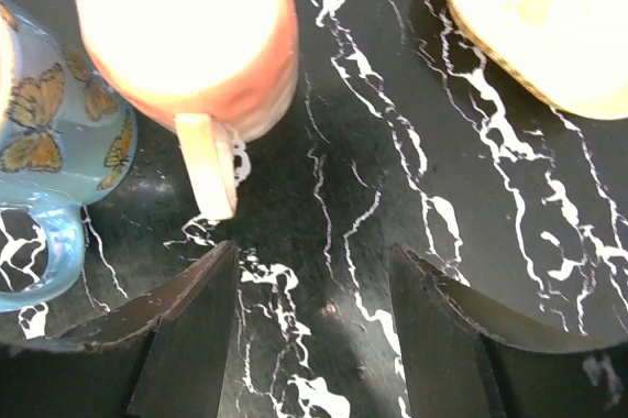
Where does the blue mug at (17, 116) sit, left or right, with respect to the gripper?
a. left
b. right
a
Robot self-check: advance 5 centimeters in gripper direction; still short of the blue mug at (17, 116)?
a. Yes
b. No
b
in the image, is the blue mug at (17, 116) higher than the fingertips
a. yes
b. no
a
